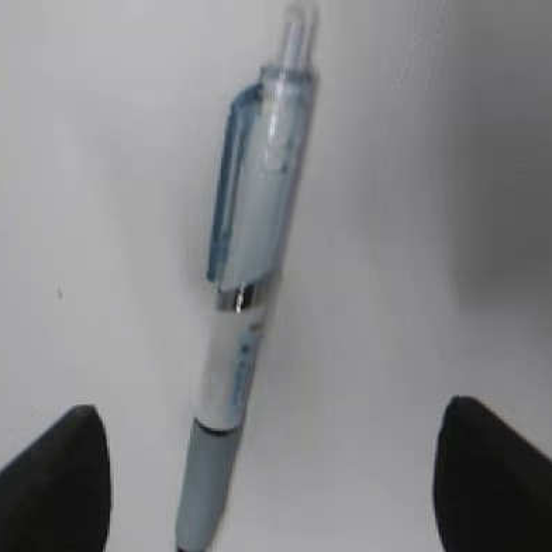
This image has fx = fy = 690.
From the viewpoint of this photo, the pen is 0.14 m away.
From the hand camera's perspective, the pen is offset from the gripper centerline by 0.05 m up.
